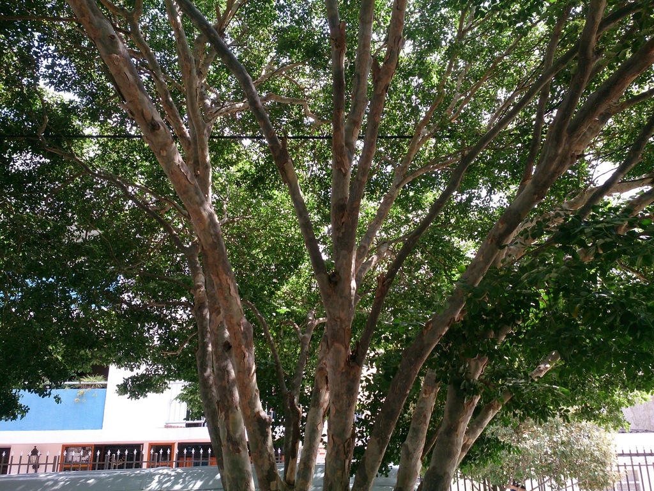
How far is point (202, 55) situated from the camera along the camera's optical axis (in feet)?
22.0

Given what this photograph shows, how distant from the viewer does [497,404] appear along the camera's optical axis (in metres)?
4.80

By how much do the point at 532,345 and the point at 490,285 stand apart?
21.0 inches

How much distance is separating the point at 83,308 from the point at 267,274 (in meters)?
2.52

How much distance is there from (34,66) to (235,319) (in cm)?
529

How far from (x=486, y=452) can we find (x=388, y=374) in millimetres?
3353

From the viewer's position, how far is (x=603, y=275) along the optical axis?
3996mm

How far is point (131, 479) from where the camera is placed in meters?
7.96

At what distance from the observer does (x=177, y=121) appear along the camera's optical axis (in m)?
4.99

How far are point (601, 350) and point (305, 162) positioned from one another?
226 inches

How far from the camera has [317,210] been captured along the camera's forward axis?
8258 millimetres

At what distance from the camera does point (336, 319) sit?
12.7ft

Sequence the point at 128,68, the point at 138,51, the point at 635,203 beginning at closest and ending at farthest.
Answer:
the point at 128,68
the point at 635,203
the point at 138,51

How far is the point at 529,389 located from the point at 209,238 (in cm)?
260

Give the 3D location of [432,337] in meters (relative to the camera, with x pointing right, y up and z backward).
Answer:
(0.70, -0.61, -3.78)

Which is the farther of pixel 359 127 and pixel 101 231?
pixel 101 231

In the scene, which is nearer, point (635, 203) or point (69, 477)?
point (635, 203)

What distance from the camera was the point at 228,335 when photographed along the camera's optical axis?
4.21 m

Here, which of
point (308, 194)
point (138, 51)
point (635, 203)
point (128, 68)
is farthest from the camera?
point (308, 194)

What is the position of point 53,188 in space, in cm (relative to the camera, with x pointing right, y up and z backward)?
(-367, 77, -757)

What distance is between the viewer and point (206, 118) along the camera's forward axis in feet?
21.1

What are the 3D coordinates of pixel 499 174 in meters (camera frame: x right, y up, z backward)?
(2.24, 0.92, -7.31)

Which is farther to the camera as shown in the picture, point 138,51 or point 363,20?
point 138,51
